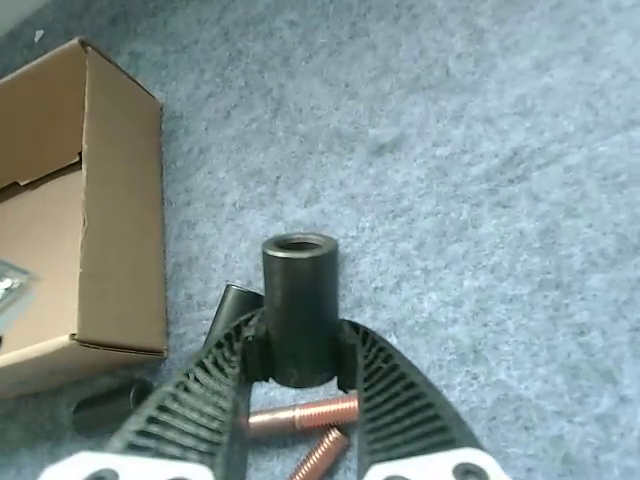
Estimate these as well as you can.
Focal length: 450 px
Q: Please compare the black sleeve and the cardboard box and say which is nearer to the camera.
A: The black sleeve.
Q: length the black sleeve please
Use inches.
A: 1.5 inches.
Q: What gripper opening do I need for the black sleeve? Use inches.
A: 0.7 inches.
